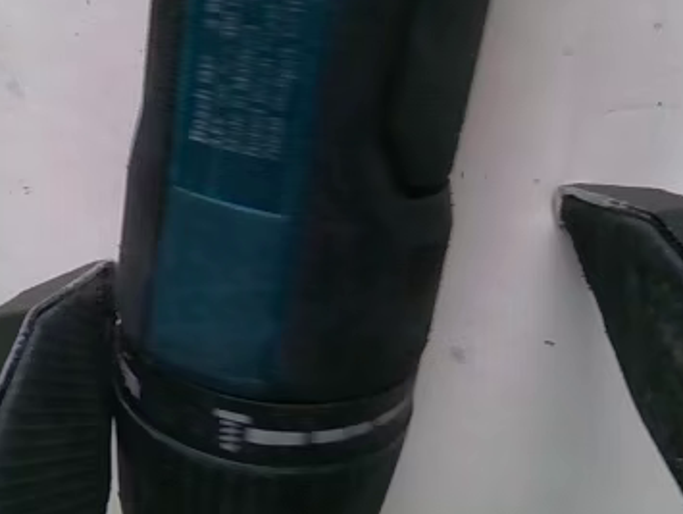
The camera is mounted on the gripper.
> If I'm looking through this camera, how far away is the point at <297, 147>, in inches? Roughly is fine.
It's about 3 in away.
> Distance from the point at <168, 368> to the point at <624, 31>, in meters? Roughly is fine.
approx 0.07 m
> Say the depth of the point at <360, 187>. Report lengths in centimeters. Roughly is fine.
Depth: 8 cm.
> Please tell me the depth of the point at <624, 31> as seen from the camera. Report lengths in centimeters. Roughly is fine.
About 10 cm from the camera.
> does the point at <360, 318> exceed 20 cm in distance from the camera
no
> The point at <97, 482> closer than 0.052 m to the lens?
no
